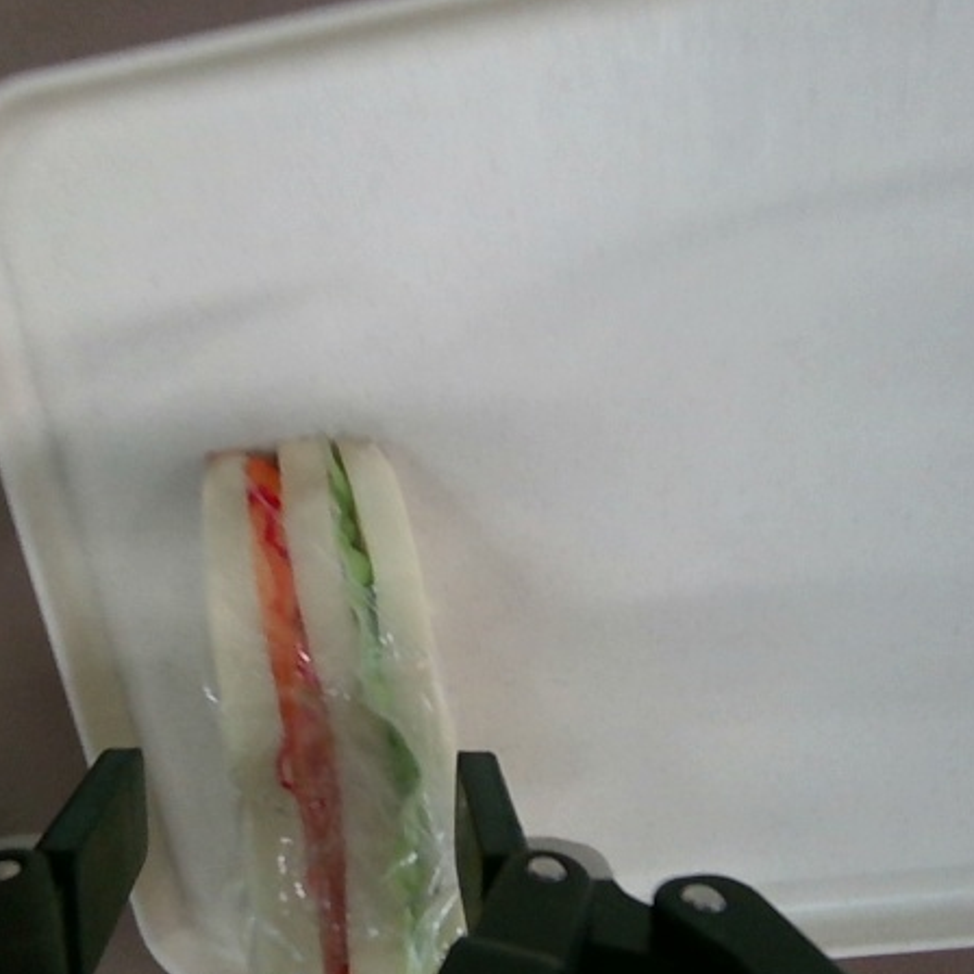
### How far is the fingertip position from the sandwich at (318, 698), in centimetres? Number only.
2.1

